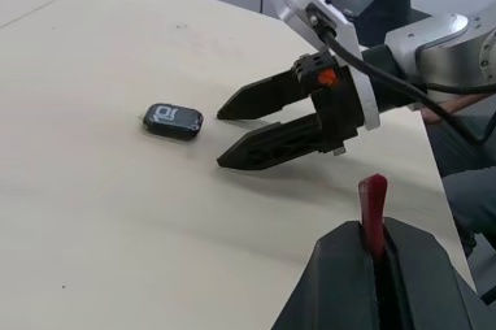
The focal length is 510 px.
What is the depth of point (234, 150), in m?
0.349
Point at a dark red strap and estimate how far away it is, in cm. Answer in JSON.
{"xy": [374, 186], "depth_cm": 8.4}
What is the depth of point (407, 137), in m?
0.502
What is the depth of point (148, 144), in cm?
34.6
